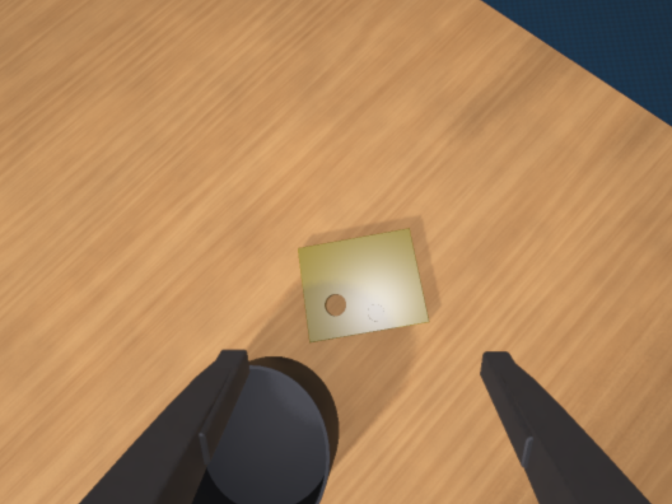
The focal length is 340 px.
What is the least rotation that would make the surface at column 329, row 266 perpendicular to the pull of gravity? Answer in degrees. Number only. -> 0
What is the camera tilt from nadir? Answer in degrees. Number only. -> 12
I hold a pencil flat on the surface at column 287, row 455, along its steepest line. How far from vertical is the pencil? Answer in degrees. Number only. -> 90
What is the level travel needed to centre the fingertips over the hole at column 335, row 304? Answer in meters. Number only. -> 0.03
